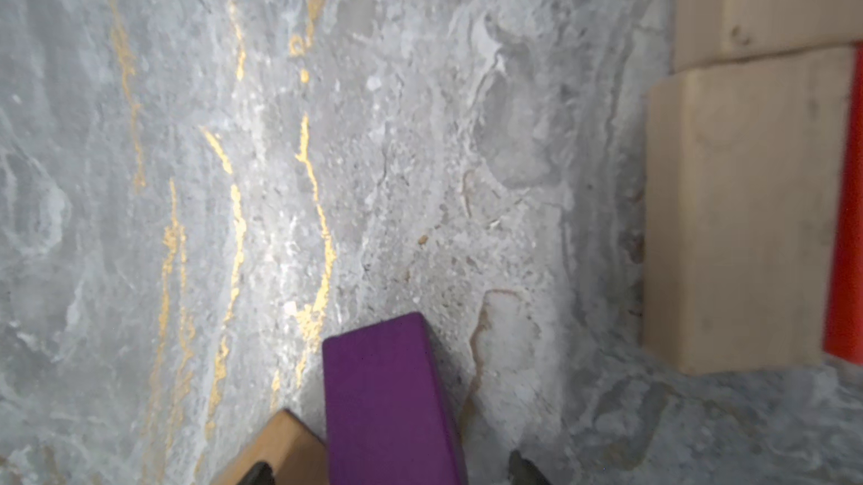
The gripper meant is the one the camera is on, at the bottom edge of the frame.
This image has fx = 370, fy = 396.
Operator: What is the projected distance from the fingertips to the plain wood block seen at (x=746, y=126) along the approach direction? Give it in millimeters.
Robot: About 17 mm, forward only.
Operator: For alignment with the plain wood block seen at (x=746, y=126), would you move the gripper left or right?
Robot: For the plain wood block seen at (x=746, y=126), it's right.
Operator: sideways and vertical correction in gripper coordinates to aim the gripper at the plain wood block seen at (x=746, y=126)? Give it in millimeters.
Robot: To center the plain wood block seen at (x=746, y=126) on the tool axis, the gripper moves 70 mm right and 79 mm up.
